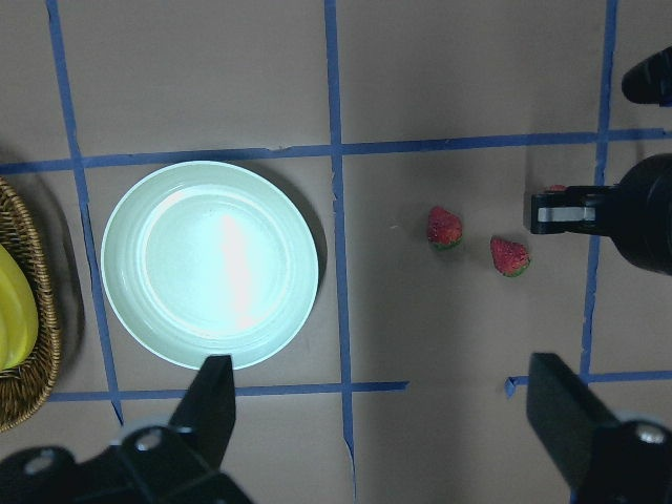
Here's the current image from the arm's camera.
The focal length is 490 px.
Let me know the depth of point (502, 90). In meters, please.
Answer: Somewhere near 0.430 m.
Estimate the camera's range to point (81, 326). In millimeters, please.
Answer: I'd estimate 486 mm.
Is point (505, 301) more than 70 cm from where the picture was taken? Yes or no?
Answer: no
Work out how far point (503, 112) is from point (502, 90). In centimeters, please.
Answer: Just about 1.9 cm.
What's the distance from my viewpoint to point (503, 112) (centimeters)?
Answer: 43.5 cm or so.
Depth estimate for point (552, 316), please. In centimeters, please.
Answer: Roughly 47.8 cm.
